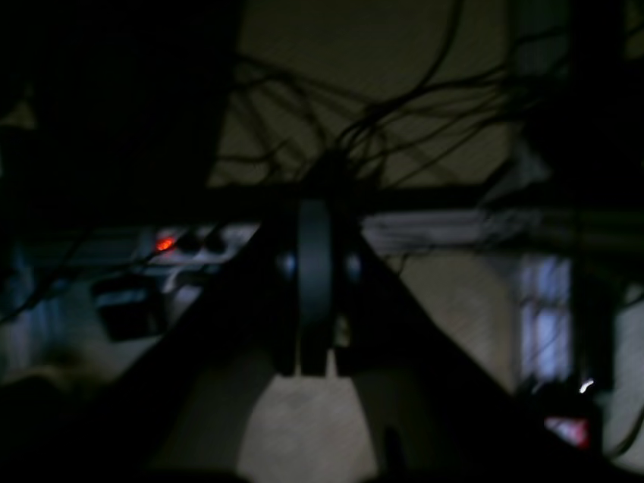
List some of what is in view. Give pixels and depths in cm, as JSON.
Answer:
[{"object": "red light", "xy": [164, 243], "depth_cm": 54.9}]

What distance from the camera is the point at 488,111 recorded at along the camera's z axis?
0.521 m

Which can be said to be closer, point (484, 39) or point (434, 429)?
point (434, 429)

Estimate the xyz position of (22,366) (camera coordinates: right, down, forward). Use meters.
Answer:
(-0.450, 0.188, 0.596)

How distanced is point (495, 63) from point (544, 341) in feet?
1.136

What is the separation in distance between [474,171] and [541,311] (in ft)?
0.624

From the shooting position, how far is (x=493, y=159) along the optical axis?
52.6 centimetres

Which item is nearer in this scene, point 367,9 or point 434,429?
point 434,429

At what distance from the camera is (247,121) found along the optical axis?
0.582 meters

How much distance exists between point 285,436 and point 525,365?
0.351m

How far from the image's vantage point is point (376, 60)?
0.545 m

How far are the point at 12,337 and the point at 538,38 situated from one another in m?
0.822

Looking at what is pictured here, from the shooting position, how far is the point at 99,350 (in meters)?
0.605

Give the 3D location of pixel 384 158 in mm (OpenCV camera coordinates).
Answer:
(82, -110, 551)

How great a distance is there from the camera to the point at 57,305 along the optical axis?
2.004ft

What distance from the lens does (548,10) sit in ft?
1.625

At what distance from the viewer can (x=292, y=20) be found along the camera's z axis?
562 mm
